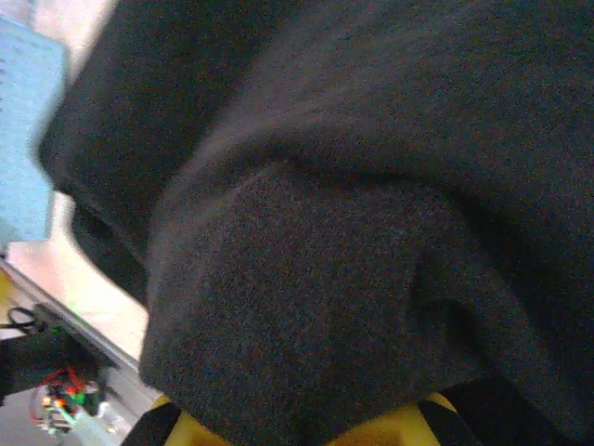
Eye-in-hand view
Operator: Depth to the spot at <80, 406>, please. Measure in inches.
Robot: 16.7in from the camera.
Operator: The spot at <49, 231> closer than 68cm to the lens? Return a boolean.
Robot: true
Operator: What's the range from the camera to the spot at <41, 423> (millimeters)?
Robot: Approximately 488mm.
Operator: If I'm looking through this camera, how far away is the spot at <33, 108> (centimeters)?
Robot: Roughly 46.0cm.
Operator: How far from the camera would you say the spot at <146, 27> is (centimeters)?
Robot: The spot at <146, 27> sits about 21.7cm away.
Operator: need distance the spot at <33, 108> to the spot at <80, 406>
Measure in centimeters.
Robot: About 37.2cm, straight-line.
